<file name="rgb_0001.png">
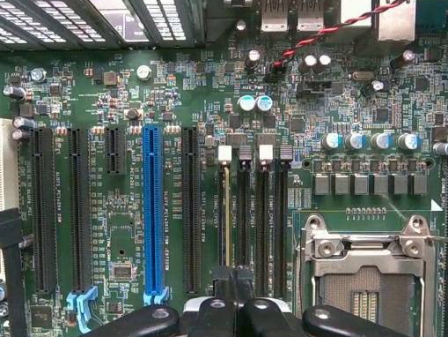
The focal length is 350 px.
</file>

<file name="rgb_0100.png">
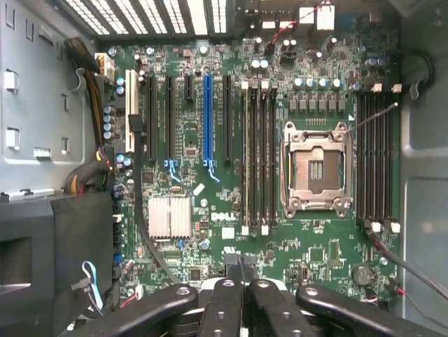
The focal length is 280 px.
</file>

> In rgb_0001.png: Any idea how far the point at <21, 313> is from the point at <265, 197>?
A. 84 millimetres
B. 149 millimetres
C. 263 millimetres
B. 149 millimetres
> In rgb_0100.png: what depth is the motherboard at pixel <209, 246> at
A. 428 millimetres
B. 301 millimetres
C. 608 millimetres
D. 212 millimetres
B. 301 millimetres
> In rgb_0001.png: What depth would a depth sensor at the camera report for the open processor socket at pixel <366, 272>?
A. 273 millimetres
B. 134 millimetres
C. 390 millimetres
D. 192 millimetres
D. 192 millimetres
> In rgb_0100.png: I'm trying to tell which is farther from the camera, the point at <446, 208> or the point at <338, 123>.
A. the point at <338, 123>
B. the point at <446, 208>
A. the point at <338, 123>
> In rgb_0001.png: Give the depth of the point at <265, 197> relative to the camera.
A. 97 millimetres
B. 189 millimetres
B. 189 millimetres
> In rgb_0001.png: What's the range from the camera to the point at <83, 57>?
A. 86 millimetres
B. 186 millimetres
B. 186 millimetres
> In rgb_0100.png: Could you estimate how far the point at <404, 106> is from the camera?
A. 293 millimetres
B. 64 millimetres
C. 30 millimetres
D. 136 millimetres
A. 293 millimetres
